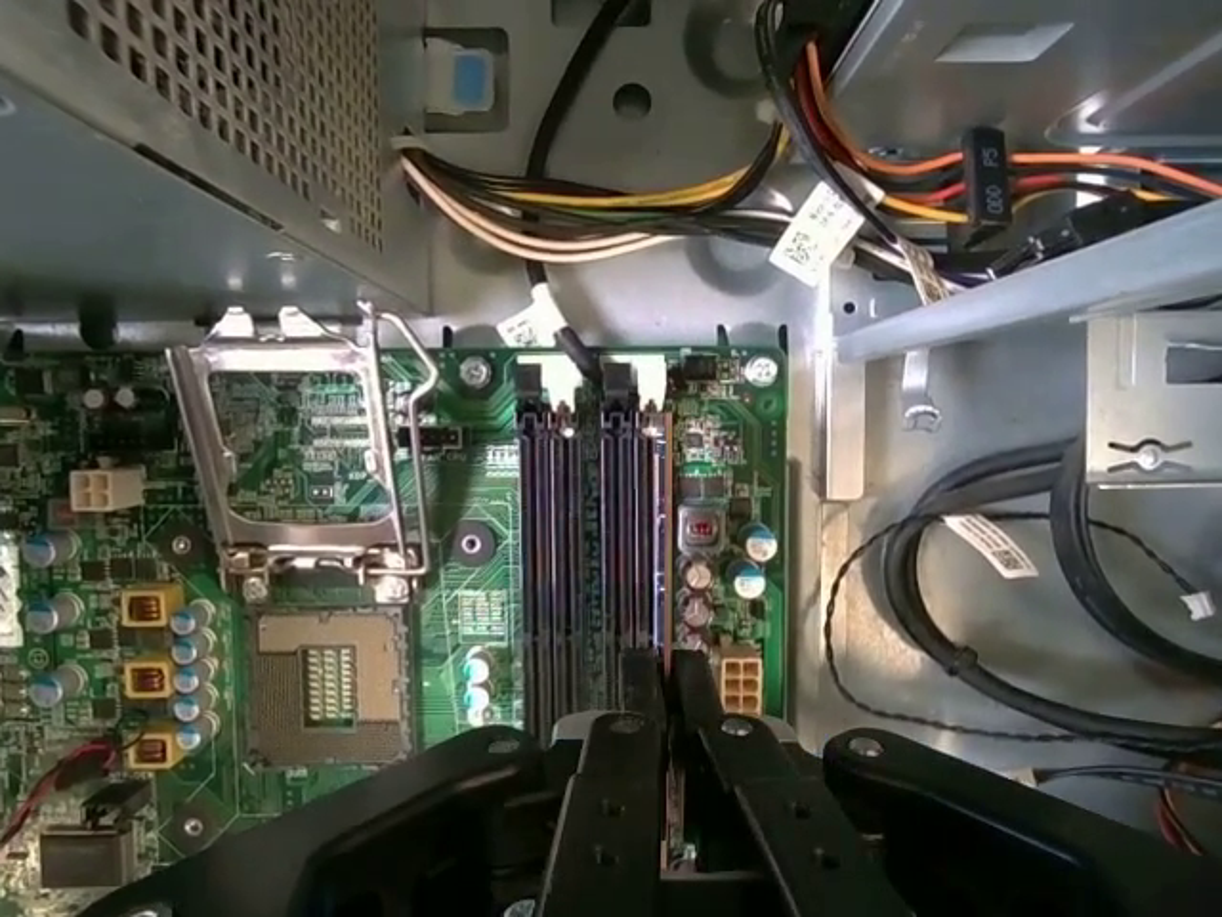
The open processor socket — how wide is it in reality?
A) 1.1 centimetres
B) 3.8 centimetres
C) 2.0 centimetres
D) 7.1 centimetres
B) 3.8 centimetres
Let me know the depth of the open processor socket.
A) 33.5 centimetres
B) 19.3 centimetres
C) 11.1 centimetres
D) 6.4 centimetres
B) 19.3 centimetres
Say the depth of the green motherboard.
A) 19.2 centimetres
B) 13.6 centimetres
A) 19.2 centimetres
